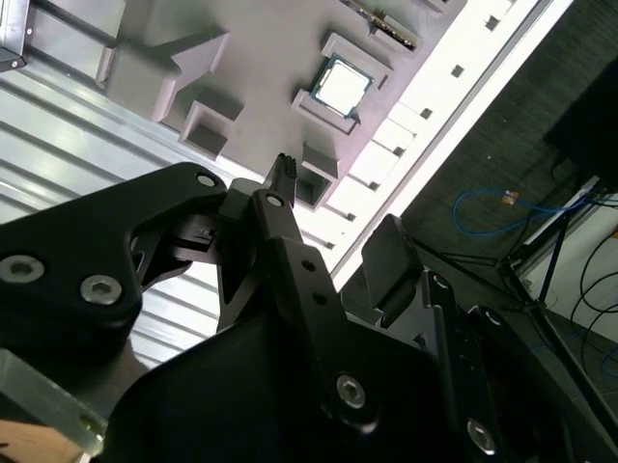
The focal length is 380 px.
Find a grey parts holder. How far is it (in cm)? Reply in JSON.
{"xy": [142, 77], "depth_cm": 17.8}
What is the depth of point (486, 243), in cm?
140.6
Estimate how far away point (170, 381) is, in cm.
6.1
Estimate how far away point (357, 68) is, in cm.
29.4
